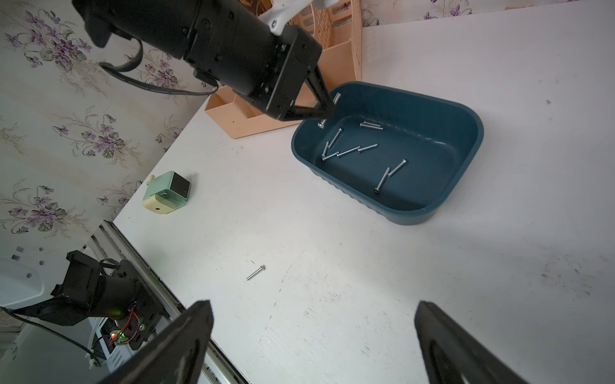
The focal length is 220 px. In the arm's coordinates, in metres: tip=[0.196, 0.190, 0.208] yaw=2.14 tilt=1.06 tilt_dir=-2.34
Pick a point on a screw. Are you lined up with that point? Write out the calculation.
Screw: at (385, 175)
Where the gripper would land, going straight down: (374, 325)
Offset right in the picture ≈ 0.046 m
Offset up in the picture ≈ 0.187 m
Picture right, in the arm's axes = (cos(yaw), sin(yaw)) = (cos(2.14), sin(2.14)) = (-0.539, 0.842)
Picture up, in the arm's axes = (-sin(yaw), cos(yaw)) = (-0.842, -0.539)
Move = offset right · picture right + offset up · picture up = 0.046 · (-0.539, 0.842) + 0.187 · (-0.842, -0.539) = (-0.182, -0.062) m
Goal = tip + move = (0.196, 0.190) + (-0.182, -0.062) = (0.014, 0.128) m
Distance to move = √((-0.182)² + (-0.062)²) = 0.192 m
Lined up (within 0.02 m)? 0.192 ≥ 0.02, so no
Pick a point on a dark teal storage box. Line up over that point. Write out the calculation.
Dark teal storage box: at (432, 133)
Where the gripper would land, going straight down: (374, 325)
Offset right in the picture ≈ 0.122 m
Offset up in the picture ≈ 0.234 m
Picture right, in the arm's axes = (cos(yaw), sin(yaw)) = (cos(2.14), sin(2.14)) = (-0.539, 0.842)
Picture up, in the arm's axes = (-sin(yaw), cos(yaw)) = (-0.842, -0.539)
Move = offset right · picture right + offset up · picture up = 0.122 · (-0.539, 0.842) + 0.234 · (-0.842, -0.539) = (-0.263, -0.023) m
Goal = tip + move = (0.196, 0.190) + (-0.263, -0.023) = (-0.067, 0.167) m
Distance to move = √((-0.263)² + (-0.023)²) = 0.264 m
Lined up already (within 0.02 m)? 0.264 ≥ 0.02, so no
